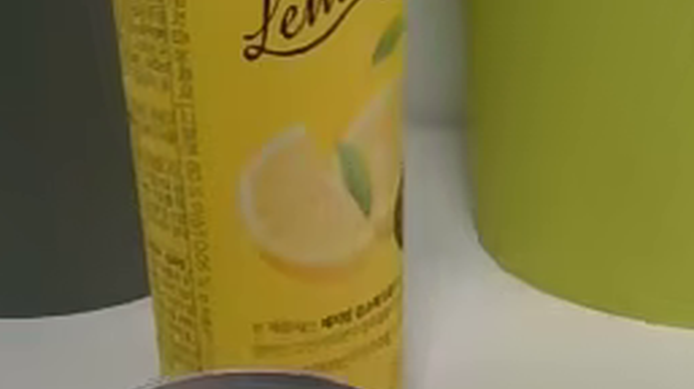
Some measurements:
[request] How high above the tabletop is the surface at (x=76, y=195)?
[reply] 4.8 centimetres.
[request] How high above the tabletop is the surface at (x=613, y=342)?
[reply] 0.0 centimetres.
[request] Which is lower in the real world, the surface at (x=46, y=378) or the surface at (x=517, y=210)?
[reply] The surface at (x=46, y=378).
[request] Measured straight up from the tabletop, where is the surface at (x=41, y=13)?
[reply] 11.0 centimetres.
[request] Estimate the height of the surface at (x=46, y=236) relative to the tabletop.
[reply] 3.4 centimetres.
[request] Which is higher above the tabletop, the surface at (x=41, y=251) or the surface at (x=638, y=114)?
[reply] The surface at (x=638, y=114).
